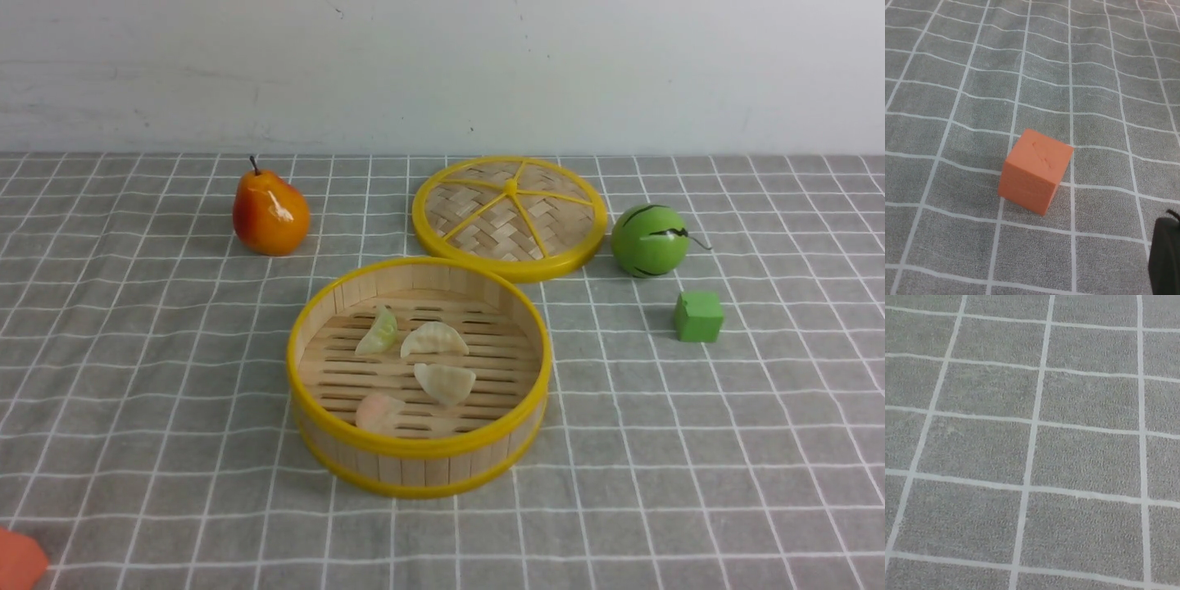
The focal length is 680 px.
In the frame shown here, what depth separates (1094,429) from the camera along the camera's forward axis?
31.0cm

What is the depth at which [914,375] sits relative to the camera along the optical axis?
0.331m

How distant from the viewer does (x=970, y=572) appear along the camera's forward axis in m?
0.254

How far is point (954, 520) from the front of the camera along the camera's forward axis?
0.886ft

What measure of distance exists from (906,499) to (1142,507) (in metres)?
0.096

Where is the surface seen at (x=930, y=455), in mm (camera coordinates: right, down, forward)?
(-44, 6, 294)

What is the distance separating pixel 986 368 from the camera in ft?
1.107

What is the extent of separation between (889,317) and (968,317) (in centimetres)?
4.3

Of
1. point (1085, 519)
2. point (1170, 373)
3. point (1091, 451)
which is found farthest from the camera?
point (1170, 373)

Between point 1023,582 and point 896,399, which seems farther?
point 896,399

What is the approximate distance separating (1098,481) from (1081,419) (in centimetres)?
3.8

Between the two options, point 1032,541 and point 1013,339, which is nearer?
point 1032,541

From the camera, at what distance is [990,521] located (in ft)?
0.888

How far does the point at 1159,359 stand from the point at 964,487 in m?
0.128

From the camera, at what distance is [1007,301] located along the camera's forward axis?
0.380 m

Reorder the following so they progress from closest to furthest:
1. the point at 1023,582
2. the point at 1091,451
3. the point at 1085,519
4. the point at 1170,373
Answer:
the point at 1023,582
the point at 1085,519
the point at 1091,451
the point at 1170,373

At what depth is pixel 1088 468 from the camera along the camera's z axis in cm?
29.2

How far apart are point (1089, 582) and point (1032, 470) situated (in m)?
0.058

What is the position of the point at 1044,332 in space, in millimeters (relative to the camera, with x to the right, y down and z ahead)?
(6, -59, 361)

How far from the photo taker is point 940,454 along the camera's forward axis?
295 millimetres

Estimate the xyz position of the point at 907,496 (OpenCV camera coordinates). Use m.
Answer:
(-0.051, 0.022, 0.278)

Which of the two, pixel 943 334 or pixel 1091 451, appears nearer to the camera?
pixel 1091 451

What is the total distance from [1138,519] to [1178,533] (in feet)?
0.052
